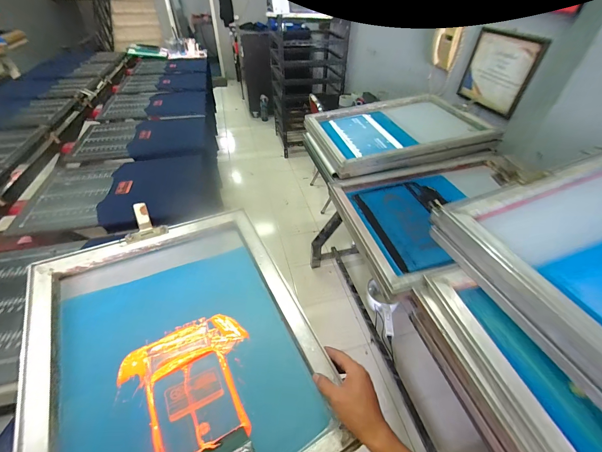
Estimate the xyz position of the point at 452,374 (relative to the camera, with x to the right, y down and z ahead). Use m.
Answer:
(0.294, 0.286, 0.526)

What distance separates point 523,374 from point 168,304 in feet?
2.038

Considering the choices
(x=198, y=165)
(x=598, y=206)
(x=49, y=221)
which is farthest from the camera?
(x=198, y=165)

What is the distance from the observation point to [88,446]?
1.191 ft

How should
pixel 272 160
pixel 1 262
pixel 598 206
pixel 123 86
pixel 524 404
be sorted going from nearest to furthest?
1. pixel 524 404
2. pixel 598 206
3. pixel 1 262
4. pixel 123 86
5. pixel 272 160

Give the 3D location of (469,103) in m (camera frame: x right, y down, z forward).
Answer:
(0.715, -0.520, 1.152)

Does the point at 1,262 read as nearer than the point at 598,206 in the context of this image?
No

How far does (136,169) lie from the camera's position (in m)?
1.119

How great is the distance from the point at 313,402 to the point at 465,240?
1.302 feet

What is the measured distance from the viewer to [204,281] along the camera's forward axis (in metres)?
0.538

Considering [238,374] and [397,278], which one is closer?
[238,374]

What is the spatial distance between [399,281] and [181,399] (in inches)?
19.43

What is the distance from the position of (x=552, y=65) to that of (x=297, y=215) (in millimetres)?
1544

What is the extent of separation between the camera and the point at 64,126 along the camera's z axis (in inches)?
52.56

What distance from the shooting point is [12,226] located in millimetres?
863

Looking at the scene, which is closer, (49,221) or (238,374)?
(238,374)

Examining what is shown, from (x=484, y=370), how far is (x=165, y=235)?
2.112 ft

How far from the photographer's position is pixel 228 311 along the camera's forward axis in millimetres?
518

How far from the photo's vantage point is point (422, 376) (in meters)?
1.246

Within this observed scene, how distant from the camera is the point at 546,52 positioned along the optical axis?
903 millimetres

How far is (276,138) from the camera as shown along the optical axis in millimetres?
2812

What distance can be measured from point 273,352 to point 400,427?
100.0 cm

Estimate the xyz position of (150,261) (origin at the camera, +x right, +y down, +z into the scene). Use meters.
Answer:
(-0.317, 0.076, 0.574)
